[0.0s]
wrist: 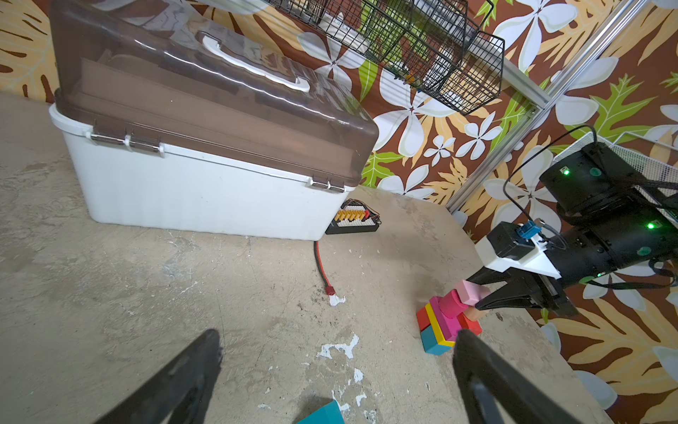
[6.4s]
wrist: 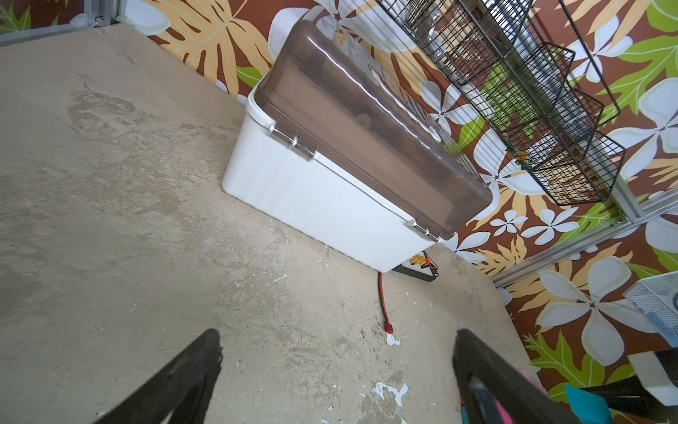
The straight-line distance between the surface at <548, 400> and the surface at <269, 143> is 27 cm.
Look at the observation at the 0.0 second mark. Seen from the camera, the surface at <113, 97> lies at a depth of 21 cm.
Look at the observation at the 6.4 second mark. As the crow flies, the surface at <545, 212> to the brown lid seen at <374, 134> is 69 cm.
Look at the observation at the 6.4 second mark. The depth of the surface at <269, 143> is 26 cm.
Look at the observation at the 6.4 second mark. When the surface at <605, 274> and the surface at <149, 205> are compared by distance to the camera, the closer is the surface at <149, 205>.
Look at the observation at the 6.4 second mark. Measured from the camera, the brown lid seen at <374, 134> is 26 cm away.
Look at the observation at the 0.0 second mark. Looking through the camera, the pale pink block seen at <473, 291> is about 35 cm away.
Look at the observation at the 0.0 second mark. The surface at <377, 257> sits 48 cm from the camera.
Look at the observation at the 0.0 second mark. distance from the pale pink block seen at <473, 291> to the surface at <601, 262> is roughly 14 cm
